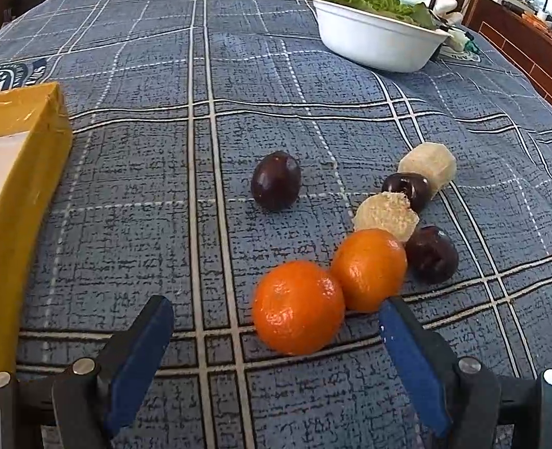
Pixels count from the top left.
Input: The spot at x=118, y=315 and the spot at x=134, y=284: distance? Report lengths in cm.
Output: 1.6
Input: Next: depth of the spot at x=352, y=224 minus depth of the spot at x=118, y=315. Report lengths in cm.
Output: 4.5
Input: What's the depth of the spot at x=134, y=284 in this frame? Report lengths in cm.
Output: 13.1
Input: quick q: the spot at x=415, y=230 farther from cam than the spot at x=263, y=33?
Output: No.
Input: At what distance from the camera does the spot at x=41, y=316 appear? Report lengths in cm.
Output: 11.2
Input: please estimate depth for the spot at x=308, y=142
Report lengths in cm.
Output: 19.6
